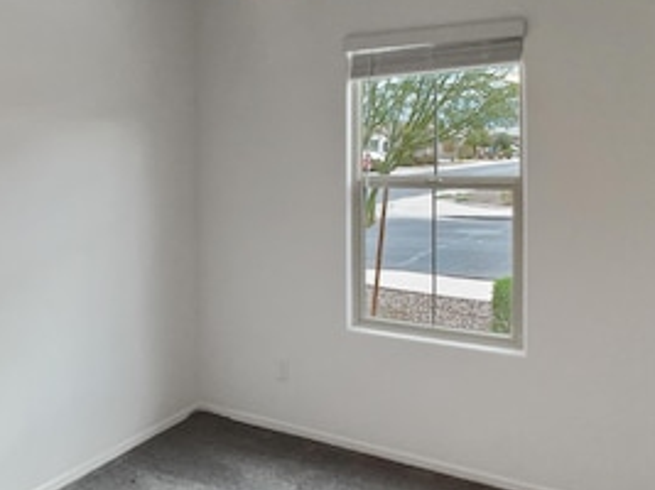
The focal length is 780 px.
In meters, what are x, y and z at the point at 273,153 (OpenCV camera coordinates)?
(-0.30, -0.47, 4.29)

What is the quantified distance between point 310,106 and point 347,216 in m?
0.60

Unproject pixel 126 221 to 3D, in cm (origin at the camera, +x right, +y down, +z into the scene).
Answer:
(-104, -11, 402)

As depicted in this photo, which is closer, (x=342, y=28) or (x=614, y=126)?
(x=614, y=126)

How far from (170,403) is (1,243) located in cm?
151

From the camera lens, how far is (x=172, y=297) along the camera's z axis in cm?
438

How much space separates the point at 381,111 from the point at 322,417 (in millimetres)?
1633

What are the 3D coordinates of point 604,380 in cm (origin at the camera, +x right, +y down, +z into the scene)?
(119, 60, 336)

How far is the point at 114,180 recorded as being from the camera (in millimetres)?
3925

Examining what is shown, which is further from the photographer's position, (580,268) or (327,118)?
(327,118)

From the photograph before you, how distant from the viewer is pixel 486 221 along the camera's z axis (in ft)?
12.3

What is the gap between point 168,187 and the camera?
14.2 ft

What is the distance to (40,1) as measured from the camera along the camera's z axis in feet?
11.4

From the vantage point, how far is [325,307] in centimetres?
416

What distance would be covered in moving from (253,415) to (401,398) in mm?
963

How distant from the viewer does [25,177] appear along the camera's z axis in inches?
134

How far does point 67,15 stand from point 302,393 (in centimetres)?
219

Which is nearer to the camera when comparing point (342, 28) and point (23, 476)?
point (23, 476)

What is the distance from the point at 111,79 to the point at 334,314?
63.6 inches

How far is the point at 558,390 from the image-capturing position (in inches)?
137

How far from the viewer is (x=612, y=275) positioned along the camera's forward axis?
3351mm
